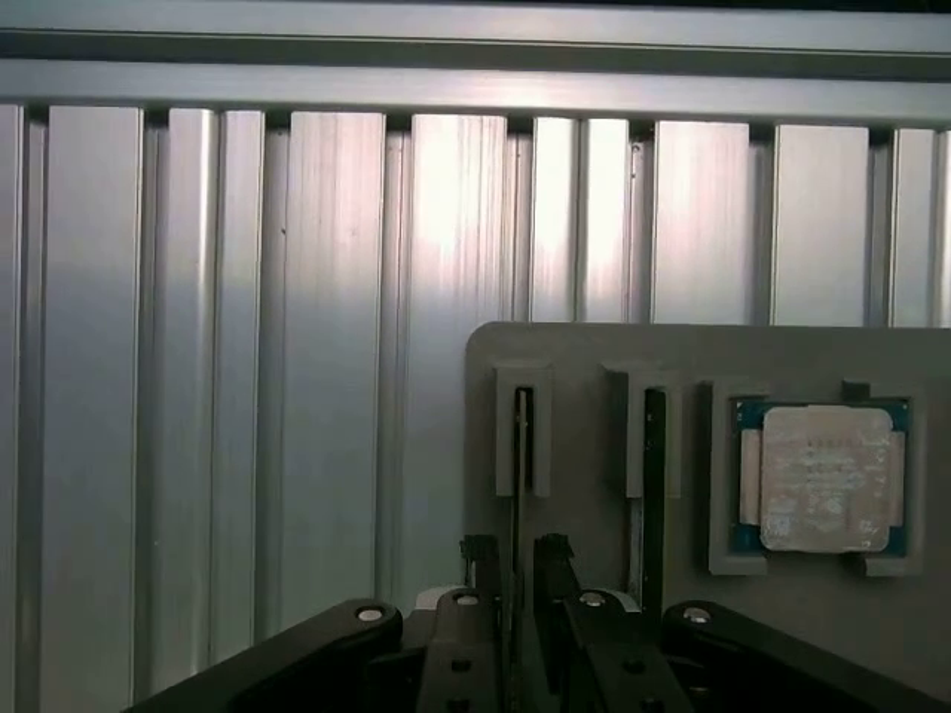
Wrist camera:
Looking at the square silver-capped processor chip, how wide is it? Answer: 3.9 centimeters.
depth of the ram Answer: 15.8 centimeters.
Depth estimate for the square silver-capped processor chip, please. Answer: 17.0 centimeters.
